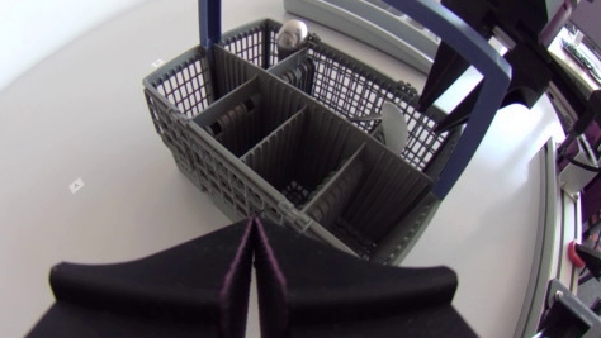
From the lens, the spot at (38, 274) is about 189 mm away.
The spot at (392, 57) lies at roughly 466 mm from the camera.
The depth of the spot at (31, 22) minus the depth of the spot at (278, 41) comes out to 72 mm.
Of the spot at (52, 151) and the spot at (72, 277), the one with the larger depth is the spot at (52, 151).
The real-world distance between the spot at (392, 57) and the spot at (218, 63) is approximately 350 mm.
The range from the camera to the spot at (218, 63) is 229 mm.
